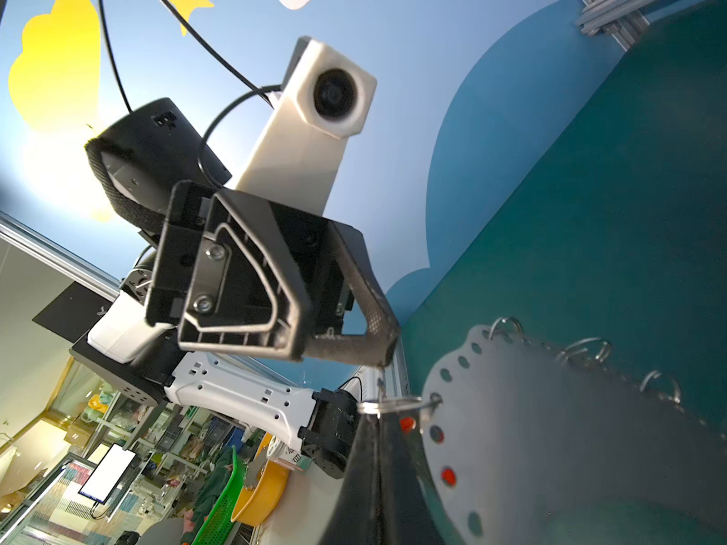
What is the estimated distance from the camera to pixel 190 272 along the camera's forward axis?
0.14 metres

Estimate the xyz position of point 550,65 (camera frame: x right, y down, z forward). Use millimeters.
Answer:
(358, -372, 545)

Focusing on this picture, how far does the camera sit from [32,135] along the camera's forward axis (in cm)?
61.7

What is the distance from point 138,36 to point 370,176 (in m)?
0.49

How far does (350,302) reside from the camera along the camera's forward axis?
0.552 ft

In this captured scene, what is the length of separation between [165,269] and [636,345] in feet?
1.19

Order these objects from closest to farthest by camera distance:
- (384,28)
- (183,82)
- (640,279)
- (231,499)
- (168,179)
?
(168,179), (640,279), (384,28), (183,82), (231,499)

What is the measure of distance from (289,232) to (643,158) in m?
0.46

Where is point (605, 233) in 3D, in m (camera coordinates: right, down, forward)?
(0.293, -0.045, 0.356)

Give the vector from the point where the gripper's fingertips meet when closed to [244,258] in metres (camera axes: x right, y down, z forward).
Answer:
(-0.051, -0.049, 0.029)

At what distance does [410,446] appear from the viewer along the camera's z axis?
0.14 metres

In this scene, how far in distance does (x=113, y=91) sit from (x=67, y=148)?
15.4 cm

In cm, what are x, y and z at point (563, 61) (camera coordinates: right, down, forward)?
(38.2, -37.8, 54.1)

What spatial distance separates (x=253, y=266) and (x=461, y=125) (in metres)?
0.59

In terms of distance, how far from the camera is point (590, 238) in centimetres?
37.0

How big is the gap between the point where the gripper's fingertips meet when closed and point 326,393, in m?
0.38

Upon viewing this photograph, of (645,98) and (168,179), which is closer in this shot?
(168,179)

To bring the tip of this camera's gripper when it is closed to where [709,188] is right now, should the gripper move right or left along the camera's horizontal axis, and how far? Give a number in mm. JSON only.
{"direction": "right", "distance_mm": 332}

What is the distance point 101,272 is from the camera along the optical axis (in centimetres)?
72.0

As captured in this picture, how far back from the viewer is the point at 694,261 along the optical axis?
10.27 inches

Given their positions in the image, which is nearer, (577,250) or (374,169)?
(577,250)

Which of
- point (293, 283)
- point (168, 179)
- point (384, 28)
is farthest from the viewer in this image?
point (384, 28)

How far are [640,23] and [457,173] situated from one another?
38.2 centimetres

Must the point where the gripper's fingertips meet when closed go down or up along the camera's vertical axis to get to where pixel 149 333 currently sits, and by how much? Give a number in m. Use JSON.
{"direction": "down", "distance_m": 0.023}

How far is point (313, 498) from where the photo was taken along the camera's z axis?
0.64 metres

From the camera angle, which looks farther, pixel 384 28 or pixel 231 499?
pixel 231 499

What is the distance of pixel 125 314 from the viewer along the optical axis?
12.62 inches
